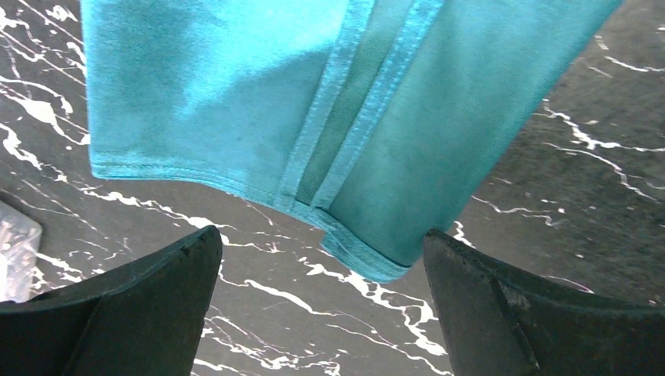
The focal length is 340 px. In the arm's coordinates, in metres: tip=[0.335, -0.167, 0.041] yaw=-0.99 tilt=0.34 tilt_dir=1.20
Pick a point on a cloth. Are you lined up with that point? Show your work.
Cloth: at (343, 109)
Going straight down, the gripper lands at: (329, 206)
Error right in the image: about 0.005 m
Error up in the image: about 0.048 m
Image right, in the arm's axes = (cos(yaw), sin(yaw)) = (cos(-0.99), sin(-0.99)) = (0.549, -0.836)
Image up, in the arm's axes = (-sin(yaw), cos(yaw)) = (0.836, 0.549)
Move = error right * image right + error up * image up = 0.005 * (0.549, -0.836) + 0.048 * (0.836, 0.549) = (0.043, 0.022) m
Target = tip + move = (0.335, -0.167) + (0.043, 0.022) = (0.378, -0.145) m
Distance to move = sqrt(0.043^2 + 0.022^2) = 0.048 m
Lined up (within 0.02 m)? 0.048 >= 0.02, so no
